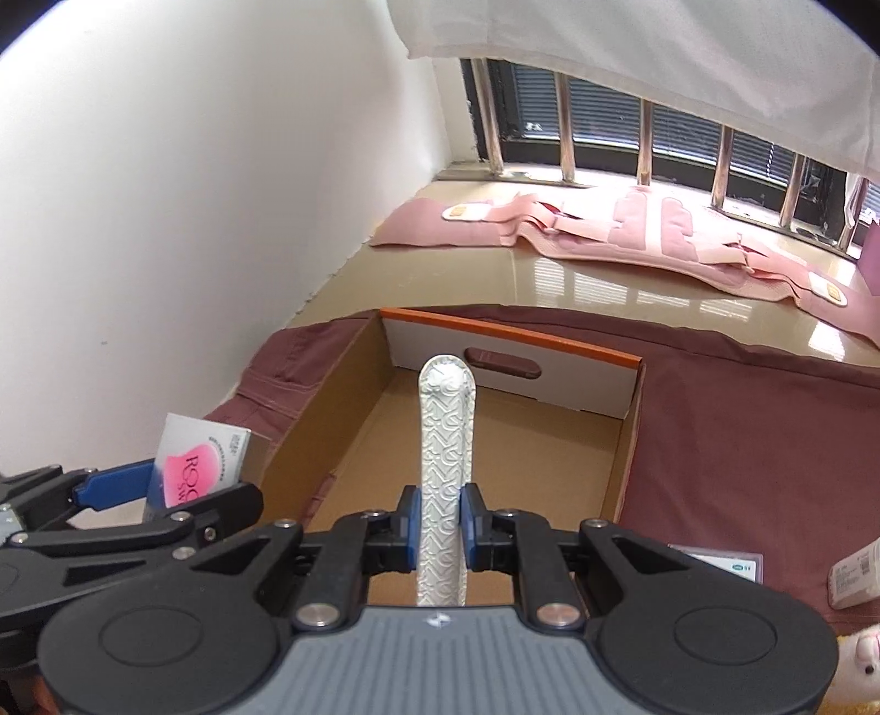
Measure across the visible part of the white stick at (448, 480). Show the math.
Actual span ~ 1.9 cm
Opposite edges: (420, 480), (470, 480)
Apparent span = 470 - 420 = 50 px
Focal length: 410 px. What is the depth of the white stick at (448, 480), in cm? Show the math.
Distance from the camera = focal length * actual span / apparent span = 410 * 1.9 / 50 = 15.6 cm
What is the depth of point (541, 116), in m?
0.63
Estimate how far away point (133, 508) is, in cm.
34.5
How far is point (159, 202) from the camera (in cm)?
29.7
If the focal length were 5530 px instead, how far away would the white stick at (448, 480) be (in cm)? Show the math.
Distance from the camera = focal length * actual span / apparent span = 5530 * 1.9 / 50 = 210.1 cm
